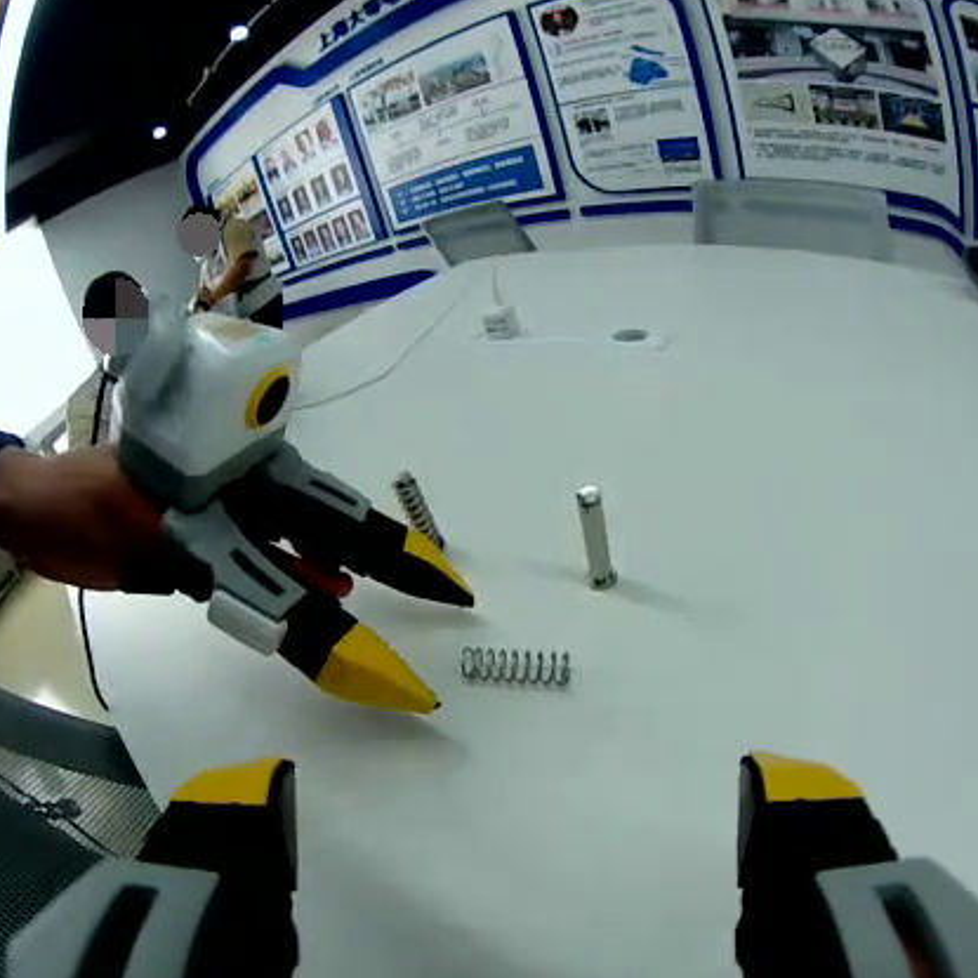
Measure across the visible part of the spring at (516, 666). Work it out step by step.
Actual size ≈ 5.2 cm
Endpoints: (462, 664), (568, 668)
Size in pixels = √((568 - 462)² + (668 - 664)²) = 106 px
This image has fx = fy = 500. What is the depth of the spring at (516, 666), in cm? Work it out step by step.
Depth = focal length × actual size / size in pixels = 500 × 5.2 / 106 = 24.5 cm
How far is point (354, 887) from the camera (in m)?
0.161
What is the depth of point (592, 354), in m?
0.498
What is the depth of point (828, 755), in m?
0.159
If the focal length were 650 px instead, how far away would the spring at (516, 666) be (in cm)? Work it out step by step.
Depth = focal length × actual size / size in pixels = 650 × 5.2 / 106 = 31.9 cm
